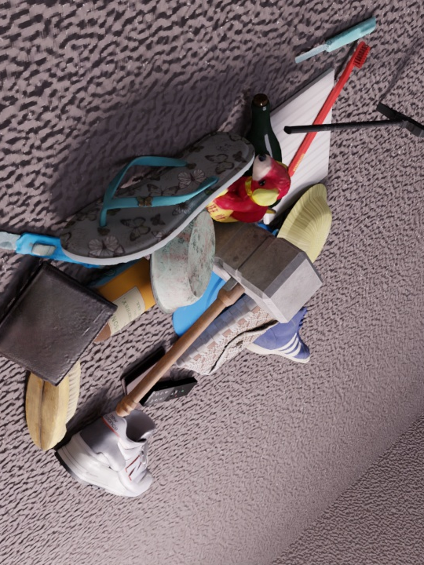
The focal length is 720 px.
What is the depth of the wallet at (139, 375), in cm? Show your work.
Edges: (155, 348), (166, 400)
Actual span parallel to the image plane ≈ 8.5 cm
Span in pixels = √((166 - 155)² + (400 - 348)²) = 53 px
Depth = focal length · actual span / span in pixels = 720 · 8.5 / 53 = 115.5 cm
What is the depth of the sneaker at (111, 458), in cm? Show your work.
Edges: (55, 454), (147, 454)
Actual span parallel to the image plane ≈ 14.5 cm
Span in pixels = 147 - 55 = 92 px
Depth = focal length · actual span / span in pixels = 720 · 14.5 / 92 = 113.5 cm
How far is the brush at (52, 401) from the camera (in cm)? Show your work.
Edges: (79, 362), (42, 450)
Actual span parallel to the image plane ≈ 12.3 cm
Span in pixels = √((79 - 42)² + (450 - 362)²) = 95 px
Depth = focal length · actual span / span in pixels = 720 · 12.3 / 95 = 93.2 cm
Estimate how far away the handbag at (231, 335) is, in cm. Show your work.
Edges: (176, 368), (255, 301)
Actual span parallel to the image plane ≈ 16.7 cm
Span in pixels = √((255 - 176)² + (368 - 301)²) = 104 px
Depth = focal length · actual span / span in pixels = 720 · 16.7 / 104 = 115.6 cm
